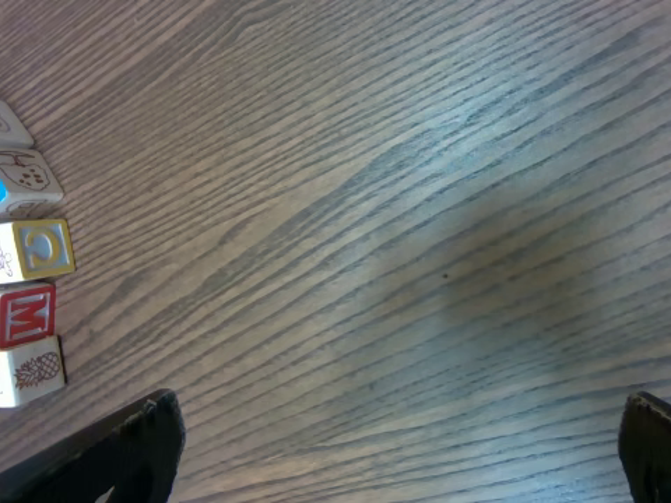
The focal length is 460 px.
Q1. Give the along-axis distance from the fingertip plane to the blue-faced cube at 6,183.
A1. ~14.0 centimeters

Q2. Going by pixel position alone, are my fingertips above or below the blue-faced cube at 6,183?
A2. below

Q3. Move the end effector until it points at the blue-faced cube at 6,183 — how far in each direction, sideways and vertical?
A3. 19.3 centimeters to the left, then 0.9 centimeters up

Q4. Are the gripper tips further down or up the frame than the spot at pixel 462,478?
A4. up

